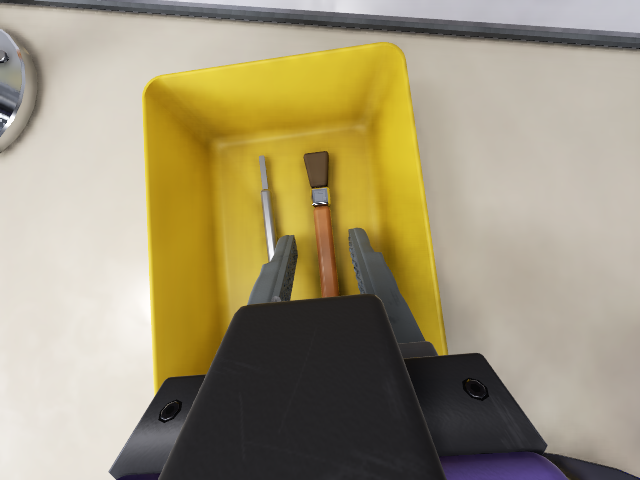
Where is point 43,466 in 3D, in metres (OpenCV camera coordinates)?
(-0.237, 0.194, 0.204)

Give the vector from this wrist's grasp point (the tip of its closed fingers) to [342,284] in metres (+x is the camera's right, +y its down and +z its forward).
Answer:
(0.017, 0.035, 0.029)

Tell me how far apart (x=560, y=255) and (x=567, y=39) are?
0.605 ft

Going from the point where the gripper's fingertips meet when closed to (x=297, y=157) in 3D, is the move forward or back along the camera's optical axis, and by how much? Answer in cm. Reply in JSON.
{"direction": "forward", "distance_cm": 4.1}

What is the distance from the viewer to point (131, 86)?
0.749 feet

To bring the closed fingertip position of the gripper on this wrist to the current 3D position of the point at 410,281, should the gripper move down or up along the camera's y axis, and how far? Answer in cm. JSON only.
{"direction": "down", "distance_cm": 2.6}

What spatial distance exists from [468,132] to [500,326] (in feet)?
0.54

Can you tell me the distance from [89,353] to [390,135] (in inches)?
12.18

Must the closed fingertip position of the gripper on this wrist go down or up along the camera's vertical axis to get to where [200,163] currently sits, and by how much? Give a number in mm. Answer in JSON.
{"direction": "up", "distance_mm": 65}

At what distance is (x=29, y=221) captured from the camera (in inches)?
8.79

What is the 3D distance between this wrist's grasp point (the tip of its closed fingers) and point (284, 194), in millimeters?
65

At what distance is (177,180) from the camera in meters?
0.17

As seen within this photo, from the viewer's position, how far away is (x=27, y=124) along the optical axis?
232 mm

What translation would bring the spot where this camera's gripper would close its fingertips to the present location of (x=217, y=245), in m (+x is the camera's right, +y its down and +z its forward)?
(-0.089, 0.003, 0.035)

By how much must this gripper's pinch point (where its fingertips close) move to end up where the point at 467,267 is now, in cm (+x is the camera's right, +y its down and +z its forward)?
(11.9, 2.1, 2.7)

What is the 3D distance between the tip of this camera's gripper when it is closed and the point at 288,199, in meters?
0.06

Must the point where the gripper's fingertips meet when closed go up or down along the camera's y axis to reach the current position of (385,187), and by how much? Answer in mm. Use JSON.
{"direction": "up", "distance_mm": 43}

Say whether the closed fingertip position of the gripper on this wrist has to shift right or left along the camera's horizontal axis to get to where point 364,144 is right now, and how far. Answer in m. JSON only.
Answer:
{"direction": "right", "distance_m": 0.037}

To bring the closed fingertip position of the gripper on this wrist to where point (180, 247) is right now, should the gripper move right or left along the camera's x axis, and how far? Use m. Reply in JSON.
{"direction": "left", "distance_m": 0.100}

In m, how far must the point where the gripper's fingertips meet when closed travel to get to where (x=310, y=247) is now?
0.04
